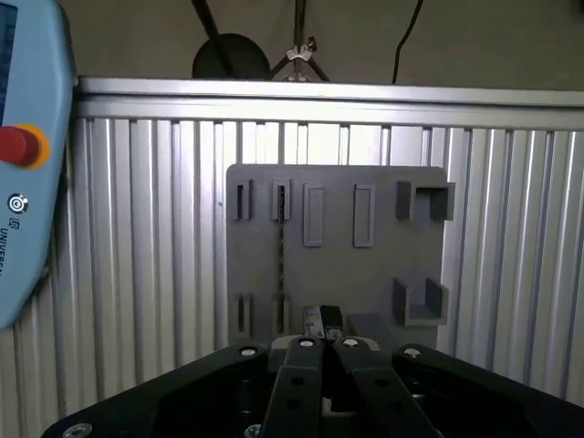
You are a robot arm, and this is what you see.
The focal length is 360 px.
viewer distance to the spot at pixel (387, 302) (centimetres) ... 35.1
the spot at pixel (406, 230) z-depth (centimetres) ... 34.4
nearer item, the spot at pixel (200, 181) vs the spot at pixel (117, 36) ... spot at pixel (200, 181)
the spot at pixel (56, 275)–the spot at pixel (387, 302) distance (centimetres) ... 32.7
